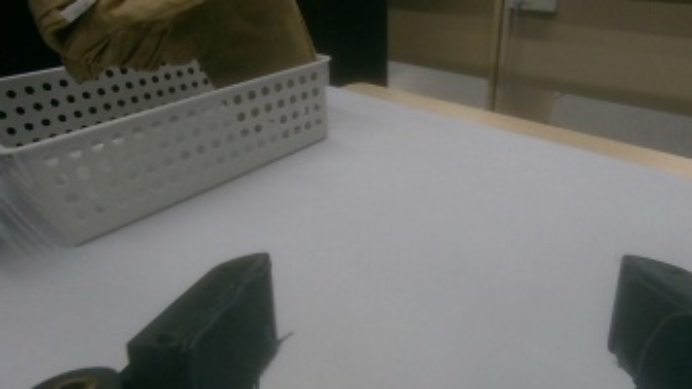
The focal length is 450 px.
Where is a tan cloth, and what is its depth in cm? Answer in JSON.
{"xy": [246, 38], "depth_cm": 41.8}
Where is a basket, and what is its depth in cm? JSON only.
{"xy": [108, 147], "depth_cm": 32.3}
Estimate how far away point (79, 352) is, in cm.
25.2
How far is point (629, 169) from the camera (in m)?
0.421
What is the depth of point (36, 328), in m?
0.268
